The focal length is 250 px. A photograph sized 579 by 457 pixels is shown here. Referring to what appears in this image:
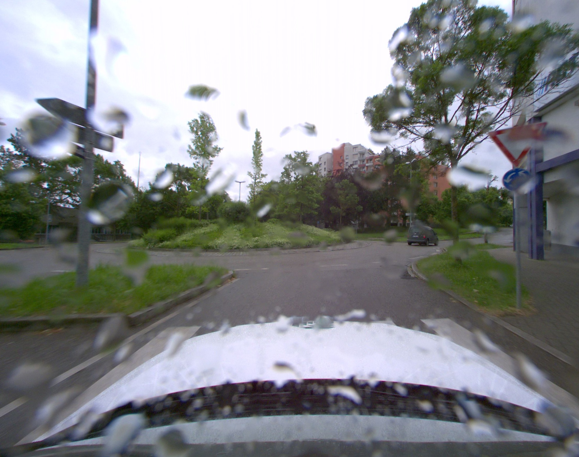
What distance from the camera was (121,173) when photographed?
108 ft

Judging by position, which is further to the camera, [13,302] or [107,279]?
[107,279]

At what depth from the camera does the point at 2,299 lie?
183 inches

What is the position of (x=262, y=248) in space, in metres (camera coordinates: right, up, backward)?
(-1.65, -1.25, -16.37)

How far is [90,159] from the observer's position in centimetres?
517

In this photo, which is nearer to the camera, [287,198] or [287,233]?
[287,233]

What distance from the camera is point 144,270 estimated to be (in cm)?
648

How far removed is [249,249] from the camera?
16.2m

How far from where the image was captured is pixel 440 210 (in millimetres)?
48247

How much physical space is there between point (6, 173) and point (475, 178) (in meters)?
44.3

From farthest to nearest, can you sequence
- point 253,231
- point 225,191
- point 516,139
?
point 225,191
point 253,231
point 516,139

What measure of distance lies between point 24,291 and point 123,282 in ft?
4.56

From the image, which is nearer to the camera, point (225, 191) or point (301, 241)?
point (301, 241)

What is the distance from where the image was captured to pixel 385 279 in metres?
7.09

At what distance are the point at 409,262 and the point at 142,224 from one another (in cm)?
4455

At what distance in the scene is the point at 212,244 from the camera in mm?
16324

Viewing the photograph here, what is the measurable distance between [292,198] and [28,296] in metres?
21.9

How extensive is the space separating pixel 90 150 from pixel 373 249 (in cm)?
1505

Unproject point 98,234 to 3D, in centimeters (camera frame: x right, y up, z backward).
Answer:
(-4172, -132, -5969)

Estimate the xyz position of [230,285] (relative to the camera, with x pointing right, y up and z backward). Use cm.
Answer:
(-148, -145, -673)

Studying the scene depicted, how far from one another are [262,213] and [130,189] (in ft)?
58.9

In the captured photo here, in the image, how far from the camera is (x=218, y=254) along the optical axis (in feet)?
47.2

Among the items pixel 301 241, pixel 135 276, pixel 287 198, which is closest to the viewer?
pixel 135 276
